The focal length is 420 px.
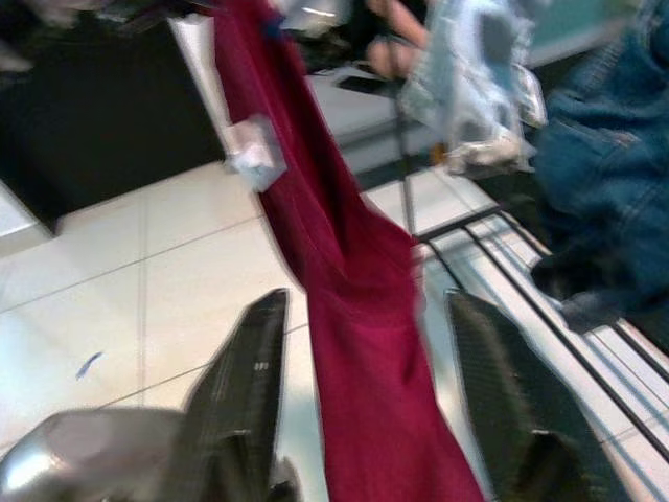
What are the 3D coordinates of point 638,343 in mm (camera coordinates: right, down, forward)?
(630, 202, 879)

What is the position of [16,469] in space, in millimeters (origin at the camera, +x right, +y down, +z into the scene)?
(-253, 176, 334)

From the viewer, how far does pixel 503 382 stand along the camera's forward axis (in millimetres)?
76

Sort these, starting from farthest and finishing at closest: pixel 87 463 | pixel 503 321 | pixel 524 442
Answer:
1. pixel 87 463
2. pixel 503 321
3. pixel 524 442

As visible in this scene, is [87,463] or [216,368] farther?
[87,463]

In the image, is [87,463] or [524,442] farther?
[87,463]

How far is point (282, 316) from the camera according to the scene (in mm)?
97

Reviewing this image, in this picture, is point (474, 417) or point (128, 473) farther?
point (128, 473)

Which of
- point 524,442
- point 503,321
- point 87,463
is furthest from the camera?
point 87,463

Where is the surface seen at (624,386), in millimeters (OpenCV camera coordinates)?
(572, 277, 836)

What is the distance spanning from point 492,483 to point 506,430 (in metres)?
0.012

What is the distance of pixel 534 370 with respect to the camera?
77 millimetres

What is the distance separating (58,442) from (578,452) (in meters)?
0.424

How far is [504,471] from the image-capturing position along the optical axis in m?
0.072

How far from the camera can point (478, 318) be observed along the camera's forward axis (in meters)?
0.092

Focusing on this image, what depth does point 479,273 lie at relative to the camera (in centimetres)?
109.1

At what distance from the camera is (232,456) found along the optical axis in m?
0.067

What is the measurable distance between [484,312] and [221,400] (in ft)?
0.191

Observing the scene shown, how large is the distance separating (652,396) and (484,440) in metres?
0.972

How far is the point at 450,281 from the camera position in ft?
3.639

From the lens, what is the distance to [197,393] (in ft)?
0.245

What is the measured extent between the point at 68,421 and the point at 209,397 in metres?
0.396

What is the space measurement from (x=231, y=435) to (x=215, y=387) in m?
0.011
